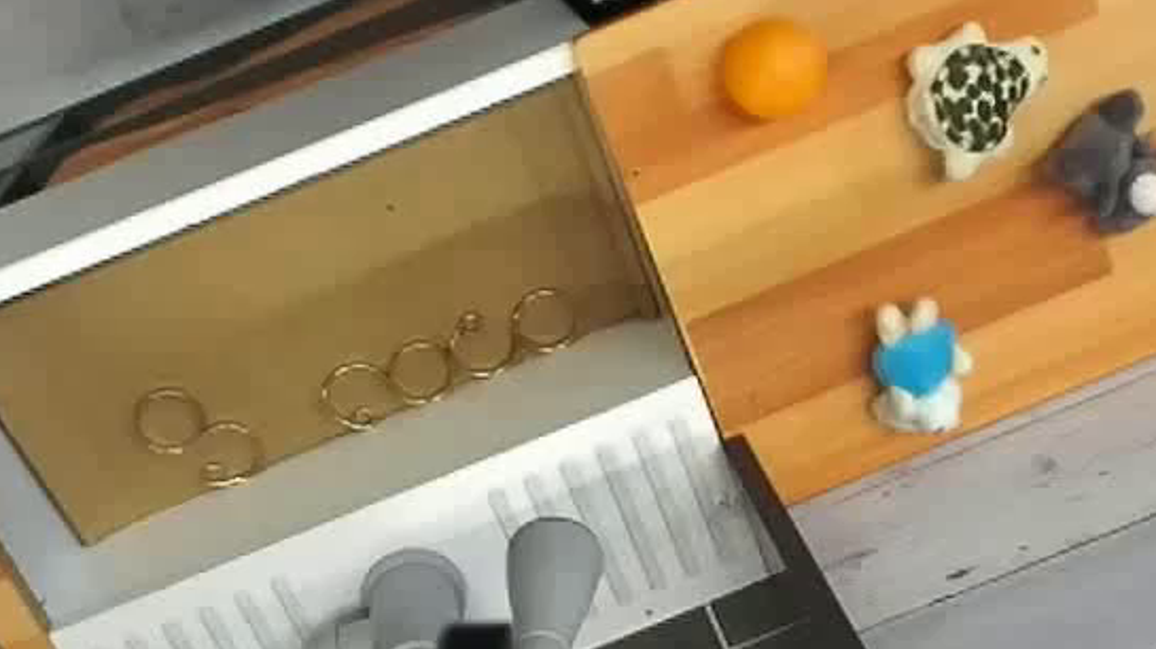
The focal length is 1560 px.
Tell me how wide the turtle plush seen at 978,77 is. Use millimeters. Width-wise, the turtle plush seen at 978,77 comes in at 69 mm.
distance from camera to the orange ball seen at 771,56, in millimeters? The range from the camera to the orange ball seen at 771,56 is 679 mm.
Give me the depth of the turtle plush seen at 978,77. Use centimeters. The estimated depth of the turtle plush seen at 978,77 from the camera is 71.9 cm.
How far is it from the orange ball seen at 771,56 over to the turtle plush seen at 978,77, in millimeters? The real-world distance between the orange ball seen at 771,56 and the turtle plush seen at 978,77 is approximately 106 mm.
